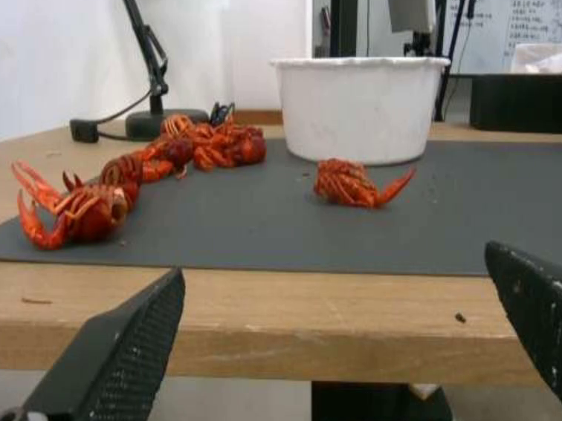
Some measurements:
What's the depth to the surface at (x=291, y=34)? In camera coordinates, the surface at (x=291, y=34) has a depth of 71.0 cm.
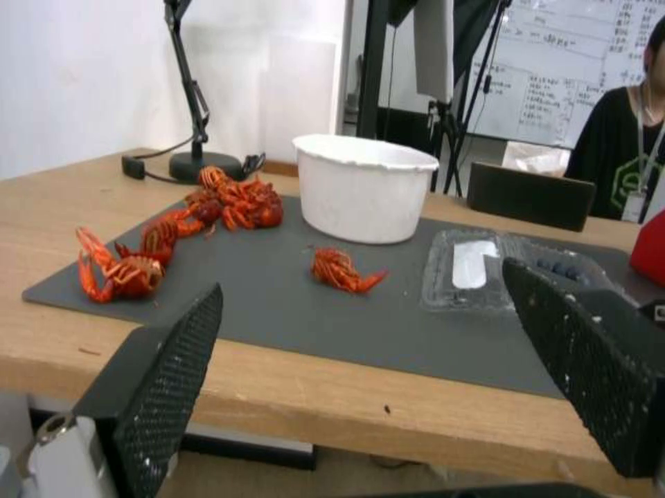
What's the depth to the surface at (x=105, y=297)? In camera coordinates, the surface at (x=105, y=297) has a depth of 29.0 cm.
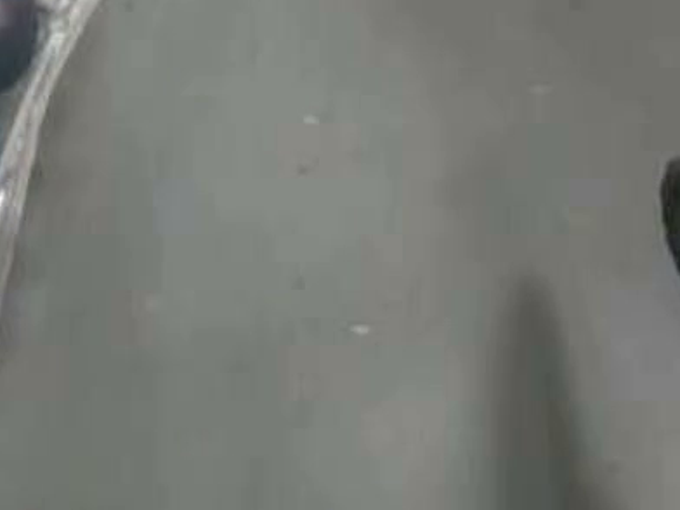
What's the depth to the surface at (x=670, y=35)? In camera coordinates, the surface at (x=670, y=35) has a depth of 18.1 cm.
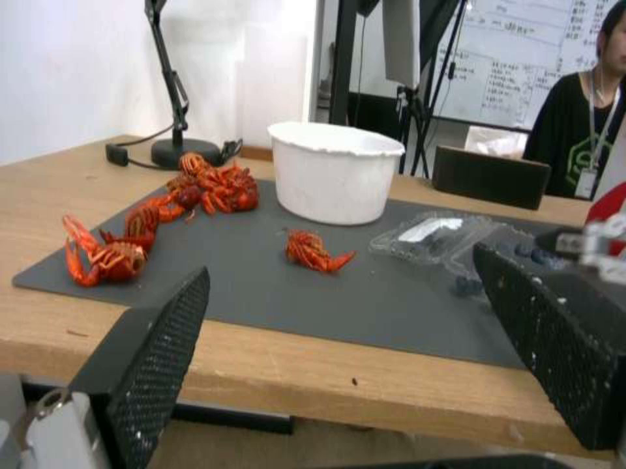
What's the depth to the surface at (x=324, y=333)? In camera coordinates, the surface at (x=324, y=333) has a depth of 27.5 cm.
